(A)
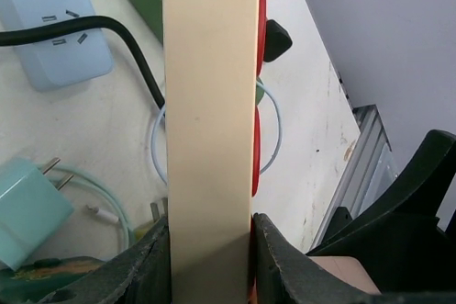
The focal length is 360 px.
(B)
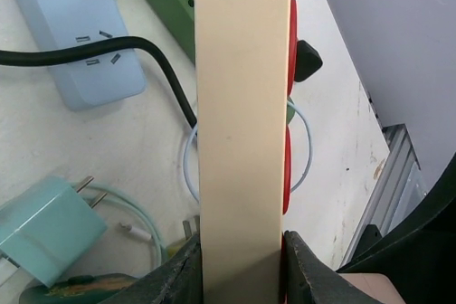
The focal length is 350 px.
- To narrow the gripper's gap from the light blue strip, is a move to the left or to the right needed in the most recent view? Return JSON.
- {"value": "left"}
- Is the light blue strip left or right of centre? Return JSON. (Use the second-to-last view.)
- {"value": "left"}
